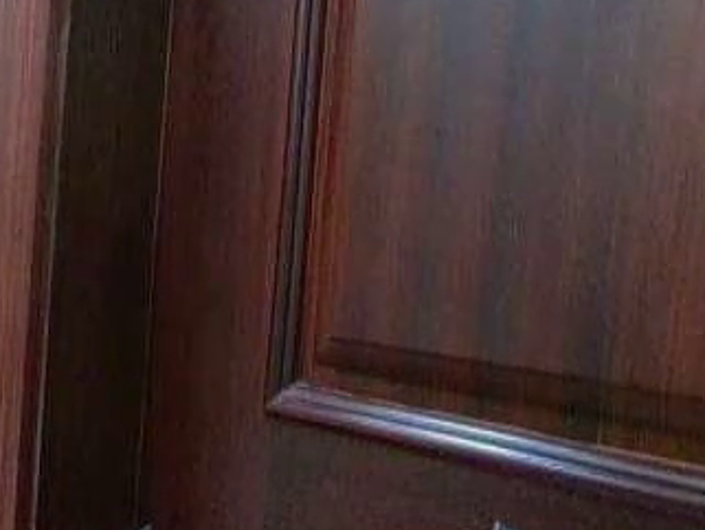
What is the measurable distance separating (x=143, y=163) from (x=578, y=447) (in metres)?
0.343

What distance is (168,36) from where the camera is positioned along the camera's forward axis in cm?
55.5

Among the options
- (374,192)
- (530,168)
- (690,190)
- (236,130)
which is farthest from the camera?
(236,130)

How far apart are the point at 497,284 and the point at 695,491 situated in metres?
0.132

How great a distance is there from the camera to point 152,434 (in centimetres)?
54.3

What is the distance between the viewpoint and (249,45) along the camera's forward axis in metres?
0.527

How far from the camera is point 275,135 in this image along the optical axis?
512 mm

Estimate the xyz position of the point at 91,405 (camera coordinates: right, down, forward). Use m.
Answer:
(-0.192, 0.077, 0.507)

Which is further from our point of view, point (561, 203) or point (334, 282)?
point (334, 282)

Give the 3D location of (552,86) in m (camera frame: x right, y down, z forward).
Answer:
(0.114, -0.077, 0.430)

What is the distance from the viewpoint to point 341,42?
0.495 meters

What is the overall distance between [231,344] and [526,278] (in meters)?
0.212

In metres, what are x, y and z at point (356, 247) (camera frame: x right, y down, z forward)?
(0.002, -0.009, 0.479)

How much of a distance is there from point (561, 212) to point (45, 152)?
0.332m

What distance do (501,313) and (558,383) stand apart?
4.4cm

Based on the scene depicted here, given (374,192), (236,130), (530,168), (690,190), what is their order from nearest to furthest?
(690,190) < (530,168) < (374,192) < (236,130)

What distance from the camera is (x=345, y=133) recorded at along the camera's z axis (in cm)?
48.8

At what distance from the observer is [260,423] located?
1.645 feet

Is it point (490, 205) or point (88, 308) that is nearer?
point (490, 205)

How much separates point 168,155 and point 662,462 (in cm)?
37.7

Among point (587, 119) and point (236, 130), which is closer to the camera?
point (587, 119)

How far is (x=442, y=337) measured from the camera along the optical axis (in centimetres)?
44.9

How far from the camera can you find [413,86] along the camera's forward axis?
0.469 m
